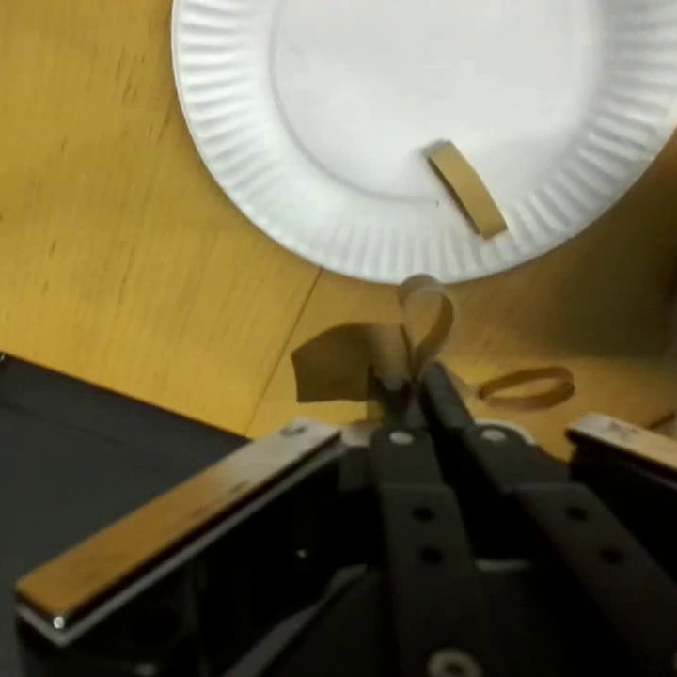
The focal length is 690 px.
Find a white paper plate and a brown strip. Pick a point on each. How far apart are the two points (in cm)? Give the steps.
White paper plate: at (325, 83), depth ≈ 32.7 cm
Brown strip: at (455, 172), depth ≈ 33.8 cm
Offset in the image plane ≈ 7.5 cm
Depth offset = 33.8 - 32.7 = 1.1 cm
Straight-line distance = √(offset in the image plane² + depth offset²) = √(7.5² + 1.1²) = 7.6 cm
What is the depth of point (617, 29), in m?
0.29
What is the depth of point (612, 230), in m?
0.35
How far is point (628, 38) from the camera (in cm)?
29.0
